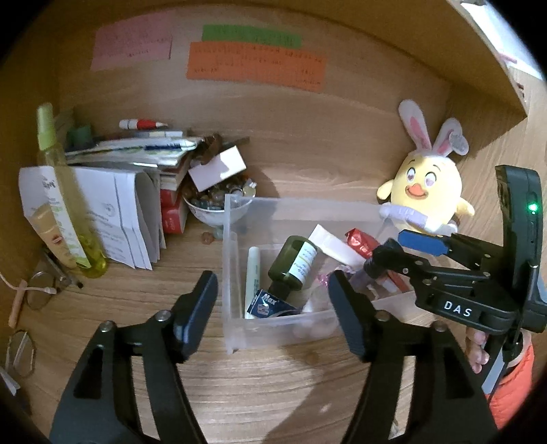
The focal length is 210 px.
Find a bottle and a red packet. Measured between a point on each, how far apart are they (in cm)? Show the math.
Bottle: at (289, 270), depth ≈ 21.1 cm
Red packet: at (359, 241), depth ≈ 26.9 cm
Offset across the image ≈ 10.4 cm
Depth offset = 26.9 - 21.1 = 5.8 cm
Distance = sqrt(offset across the image^2 + depth offset^2) = sqrt(10.4^2 + 5.8^2) = 11.9 cm
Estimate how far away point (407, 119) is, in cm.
31.3
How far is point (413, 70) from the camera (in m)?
0.260
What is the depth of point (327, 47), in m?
0.238
